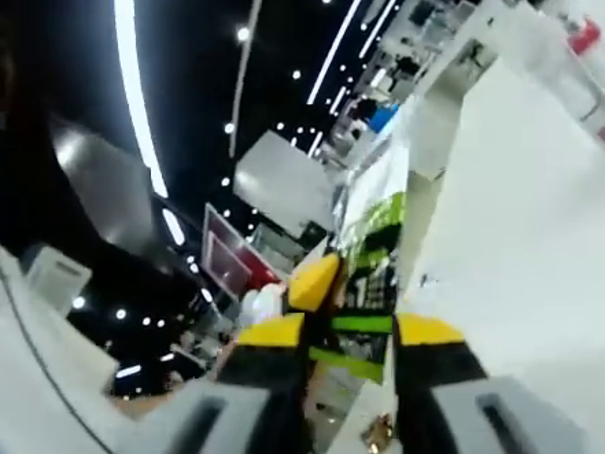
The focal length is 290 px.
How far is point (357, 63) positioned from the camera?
538.0 cm

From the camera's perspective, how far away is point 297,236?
5215 mm

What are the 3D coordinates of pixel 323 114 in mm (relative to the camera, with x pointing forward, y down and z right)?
(5552, -2292, 382)

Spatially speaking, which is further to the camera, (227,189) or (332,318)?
(227,189)

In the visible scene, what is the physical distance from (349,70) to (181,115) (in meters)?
3.99

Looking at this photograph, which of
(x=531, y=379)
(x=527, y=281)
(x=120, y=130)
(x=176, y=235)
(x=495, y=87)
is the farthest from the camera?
(x=176, y=235)

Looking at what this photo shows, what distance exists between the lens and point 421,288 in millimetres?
460

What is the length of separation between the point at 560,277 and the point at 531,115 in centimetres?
34.1

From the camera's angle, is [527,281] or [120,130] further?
[120,130]

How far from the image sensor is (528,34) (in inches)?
5.75

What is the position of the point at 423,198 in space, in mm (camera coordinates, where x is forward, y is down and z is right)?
(2909, -297, 1302)

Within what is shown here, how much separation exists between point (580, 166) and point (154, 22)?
274.5 cm

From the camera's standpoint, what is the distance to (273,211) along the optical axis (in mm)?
5088

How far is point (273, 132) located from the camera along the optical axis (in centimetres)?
521.4

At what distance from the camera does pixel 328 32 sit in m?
4.14

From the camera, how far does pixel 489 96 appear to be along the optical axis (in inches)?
23.99

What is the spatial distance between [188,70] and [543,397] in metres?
3.30

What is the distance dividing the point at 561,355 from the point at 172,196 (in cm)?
443.2

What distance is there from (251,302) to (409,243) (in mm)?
2479

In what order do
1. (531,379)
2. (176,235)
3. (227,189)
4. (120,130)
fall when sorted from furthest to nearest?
(227,189) > (176,235) > (120,130) > (531,379)

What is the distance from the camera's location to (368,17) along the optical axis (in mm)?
4732

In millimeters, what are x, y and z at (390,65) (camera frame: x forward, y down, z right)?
(5081, -3358, 1748)

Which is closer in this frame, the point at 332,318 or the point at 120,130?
the point at 332,318
